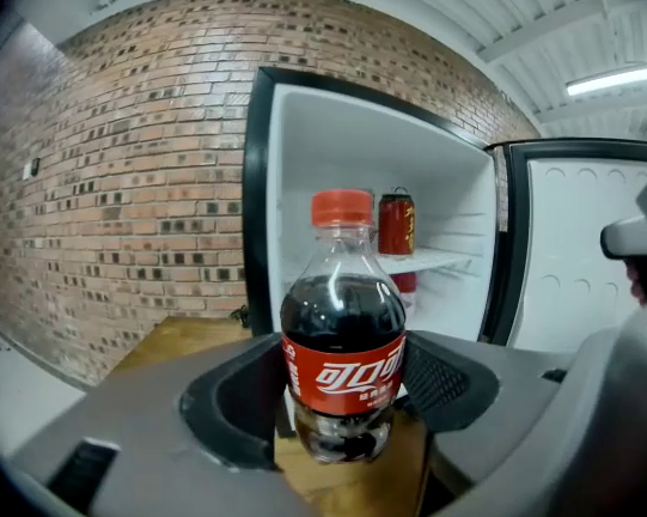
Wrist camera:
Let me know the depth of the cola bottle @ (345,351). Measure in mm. 78 millimeters.
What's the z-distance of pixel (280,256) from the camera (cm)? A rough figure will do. 17 centimeters.
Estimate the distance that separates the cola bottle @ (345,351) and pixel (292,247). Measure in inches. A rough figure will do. 12 inches.
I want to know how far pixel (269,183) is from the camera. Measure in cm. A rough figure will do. 15 centimeters.
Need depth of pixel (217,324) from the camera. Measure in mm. 529 millimeters.
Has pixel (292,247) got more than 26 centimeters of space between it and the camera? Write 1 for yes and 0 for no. 1
